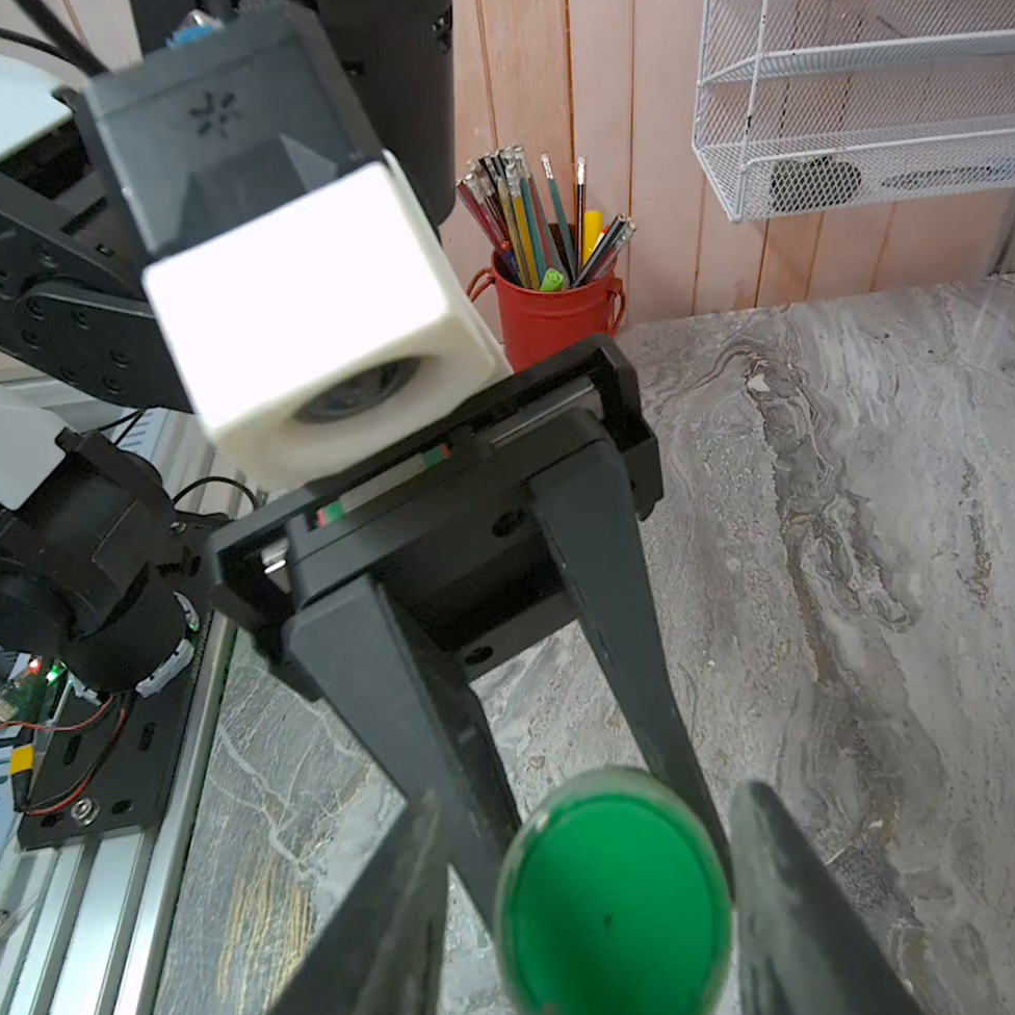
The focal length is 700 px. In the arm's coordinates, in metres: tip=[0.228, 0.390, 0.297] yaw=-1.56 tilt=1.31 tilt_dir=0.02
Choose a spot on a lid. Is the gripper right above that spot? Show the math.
Lid: at (618, 914)
Going straight down, the gripper lands at: (601, 826)
Gap right in the image: about 0.002 m
Gap up in the image: about -0.009 m
Image right, in the arm's axes = (cos(yaw), sin(yaw)) = (cos(-1.56), sin(-1.56)) = (0.011, -1.000)
Image up, in the arm's axes = (-sin(yaw), cos(yaw)) = (1.000, 0.011)
Move = gap right * image right + gap up * image up = 0.002 * (0.011, -1.000) + (-0.009) * (1.000, 0.011) = (-0.009, -0.002) m
Goal = tip + move = (0.228, 0.390) + (-0.009, -0.002) = (0.219, 0.388) m
Distance to move = sqrt((-0.009)^2 + (-0.002)^2) = 0.009 m
Lined up (within 0.02 m)? 0.009 < 0.02, so yes
